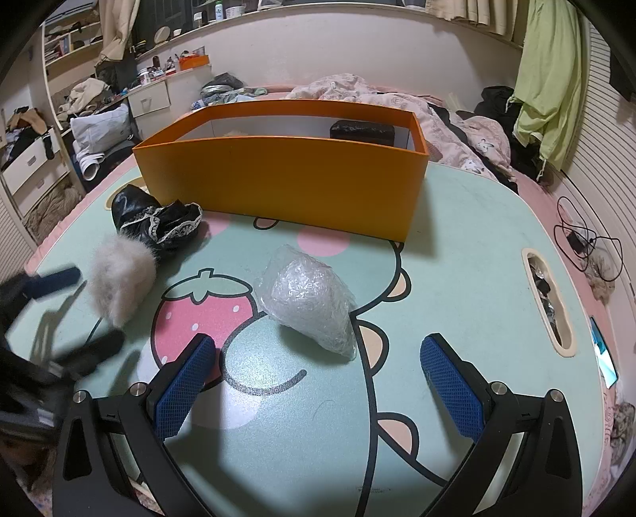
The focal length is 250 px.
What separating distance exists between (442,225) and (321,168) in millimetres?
105

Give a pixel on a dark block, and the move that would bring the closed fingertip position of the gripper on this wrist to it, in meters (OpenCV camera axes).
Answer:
[363, 133], offset (0.039, -0.151, 0.056)

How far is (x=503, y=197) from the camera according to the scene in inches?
8.07

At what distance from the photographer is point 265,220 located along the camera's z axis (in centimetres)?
17.5

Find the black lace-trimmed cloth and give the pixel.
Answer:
(159, 219)

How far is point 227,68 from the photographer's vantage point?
103.9cm

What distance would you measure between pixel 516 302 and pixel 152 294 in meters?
0.241

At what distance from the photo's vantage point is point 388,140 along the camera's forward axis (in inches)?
7.19

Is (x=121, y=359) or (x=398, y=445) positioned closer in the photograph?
(x=398, y=445)

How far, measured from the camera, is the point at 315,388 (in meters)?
0.101

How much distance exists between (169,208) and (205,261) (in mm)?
47

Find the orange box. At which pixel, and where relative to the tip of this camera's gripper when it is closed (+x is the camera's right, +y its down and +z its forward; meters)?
(278,178), offset (-0.025, -0.092, 0.017)

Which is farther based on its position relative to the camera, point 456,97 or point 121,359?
point 456,97

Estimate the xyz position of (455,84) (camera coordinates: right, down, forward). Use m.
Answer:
(0.694, -0.918, 0.820)

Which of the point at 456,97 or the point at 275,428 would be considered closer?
the point at 275,428

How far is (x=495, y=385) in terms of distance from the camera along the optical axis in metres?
0.062

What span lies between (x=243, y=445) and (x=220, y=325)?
0.063 meters

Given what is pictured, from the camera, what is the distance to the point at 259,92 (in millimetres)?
1088

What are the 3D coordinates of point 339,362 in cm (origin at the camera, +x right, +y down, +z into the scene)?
(1.1, 4.4, 10.9)

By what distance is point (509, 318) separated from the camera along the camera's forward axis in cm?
11.7
